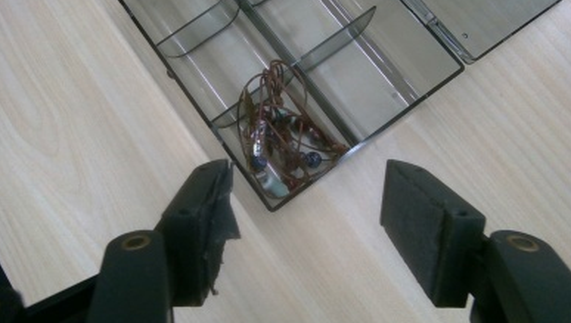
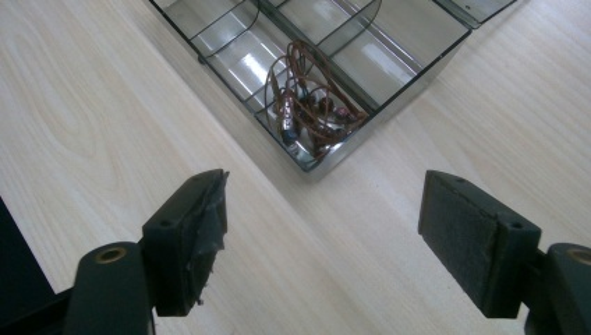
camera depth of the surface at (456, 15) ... 21 cm.
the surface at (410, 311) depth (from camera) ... 17 cm.
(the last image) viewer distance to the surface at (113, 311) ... 5 cm.
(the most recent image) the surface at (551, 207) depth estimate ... 18 cm.
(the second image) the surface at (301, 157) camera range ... 19 cm.
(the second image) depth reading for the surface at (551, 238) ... 18 cm.
